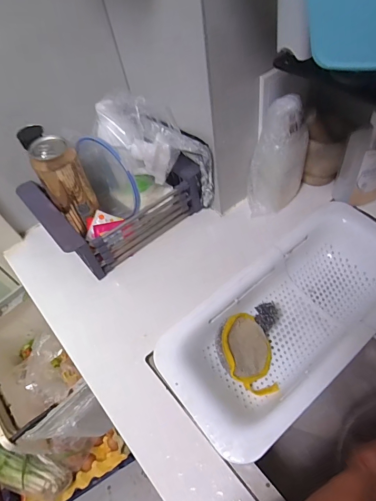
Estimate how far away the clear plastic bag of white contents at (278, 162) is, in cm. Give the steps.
Opposite edges: (290, 93), (269, 214)
Actual span ≈ 20.5 cm
Apparent span = √((290 - 269)² + (214 - 93)²) = 123 px
Focal length ≈ 330 px
Depth = focal length · actual span / apparent span = 330 · 20.5 / 123 = 55.0 cm
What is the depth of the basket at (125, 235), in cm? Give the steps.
Opposite edges: (18, 196), (198, 166)
Actual span ≈ 32.2 cm
Apparent span = √((198 - 18)² + (196 - 166)²) = 182 px
Depth = focal length · actual span / apparent span = 330 · 32.2 / 182 = 58.4 cm
